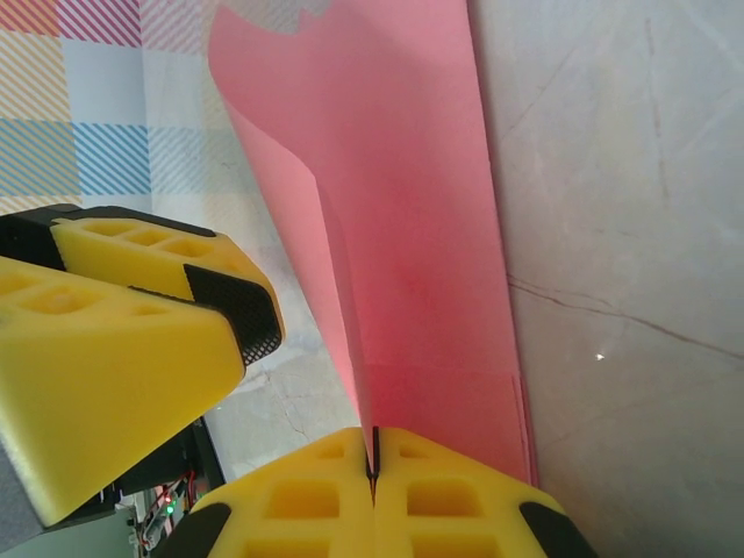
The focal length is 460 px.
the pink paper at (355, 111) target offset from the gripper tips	Left 0.4 centimetres / up 6.1 centimetres / forward 4.8 centimetres.
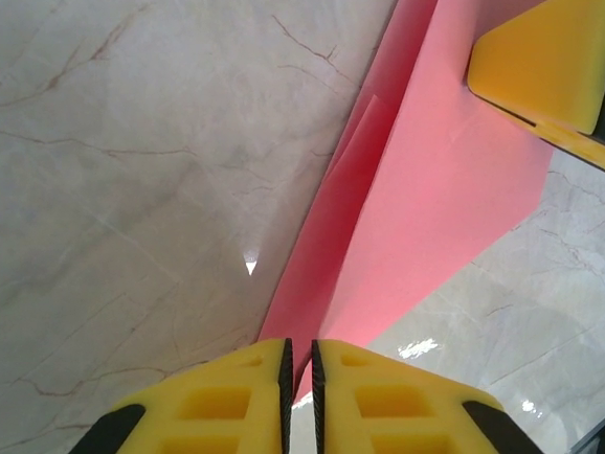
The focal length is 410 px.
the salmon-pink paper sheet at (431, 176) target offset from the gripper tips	Right 3.9 centimetres / up 2.6 centimetres / forward 4.6 centimetres.
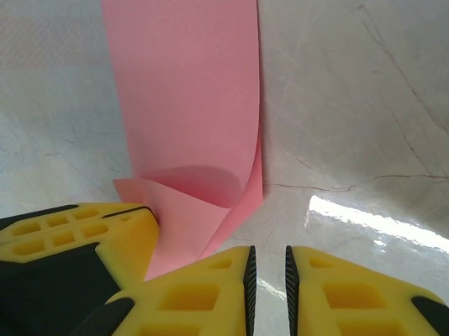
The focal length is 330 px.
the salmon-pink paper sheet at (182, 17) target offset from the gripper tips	Left 3.7 centimetres / up 5.7 centimetres / forward 8.0 centimetres.
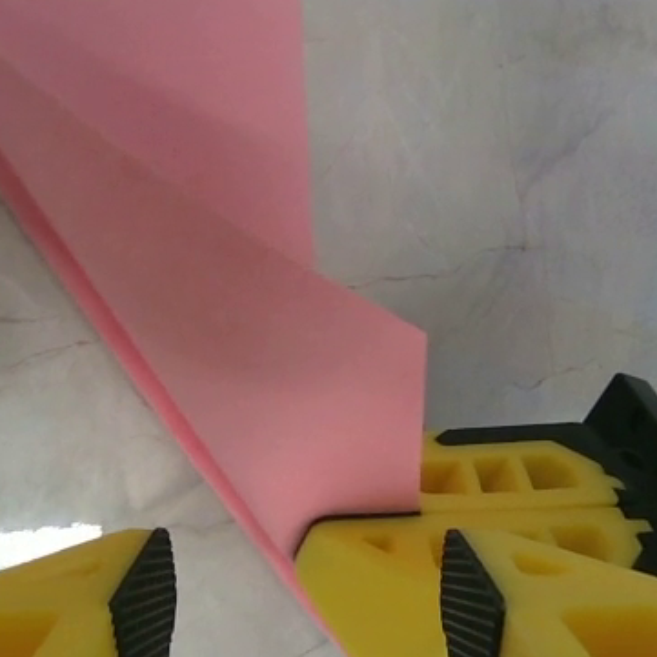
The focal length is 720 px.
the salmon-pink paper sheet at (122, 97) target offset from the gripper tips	Left 3.2 centimetres / up 4.9 centimetres / forward 5.9 centimetres.
